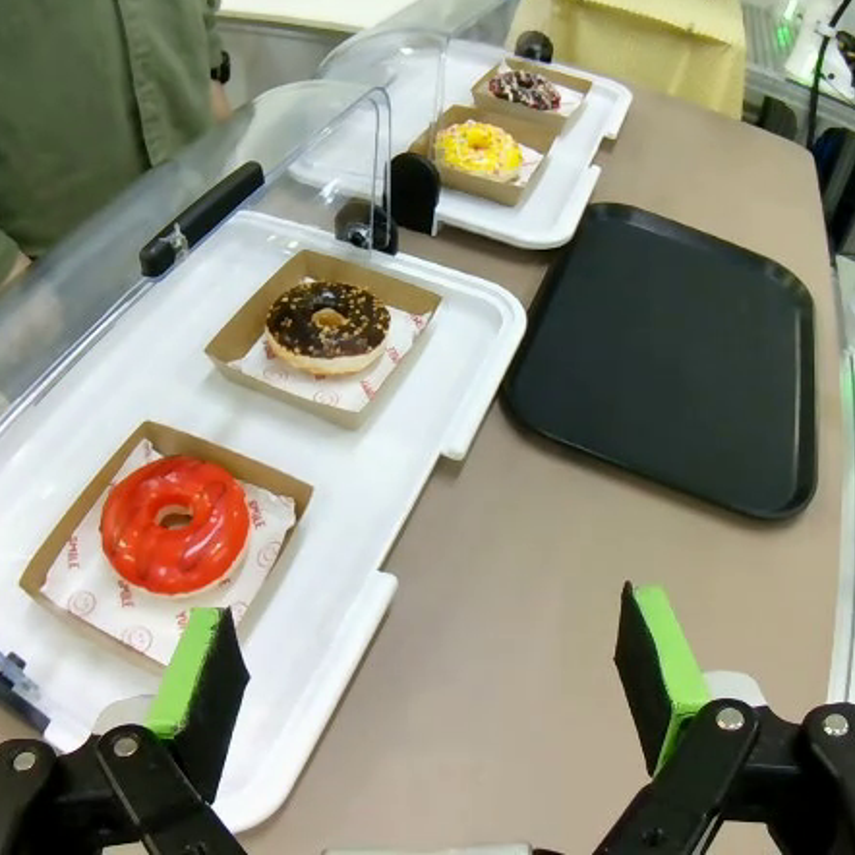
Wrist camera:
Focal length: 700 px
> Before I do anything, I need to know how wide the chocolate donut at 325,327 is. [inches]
3.6 inches.
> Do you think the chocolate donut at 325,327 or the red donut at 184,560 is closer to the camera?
The red donut.
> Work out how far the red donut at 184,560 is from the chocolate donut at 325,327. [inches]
8.3 inches.
